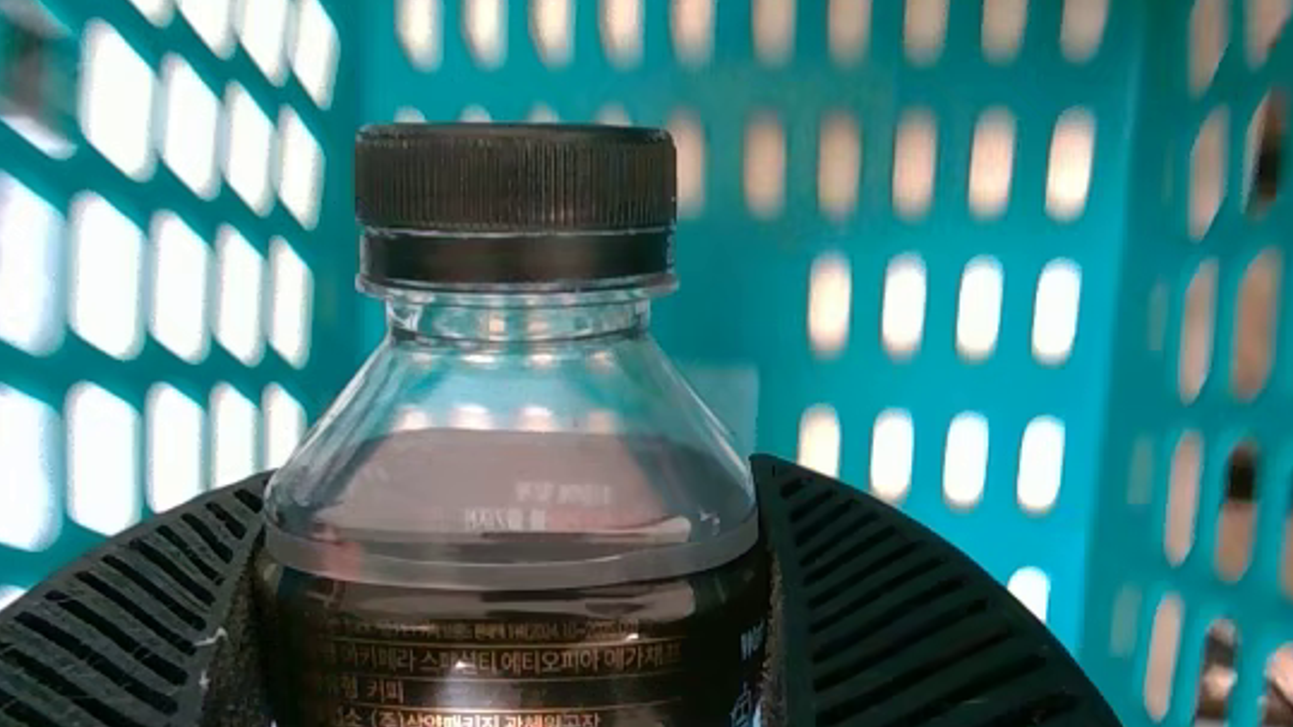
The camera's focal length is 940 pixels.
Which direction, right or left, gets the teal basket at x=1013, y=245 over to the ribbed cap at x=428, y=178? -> left
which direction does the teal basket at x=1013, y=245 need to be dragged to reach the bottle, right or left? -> left
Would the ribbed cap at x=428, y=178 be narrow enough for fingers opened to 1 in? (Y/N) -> Y
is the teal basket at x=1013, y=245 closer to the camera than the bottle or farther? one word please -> farther
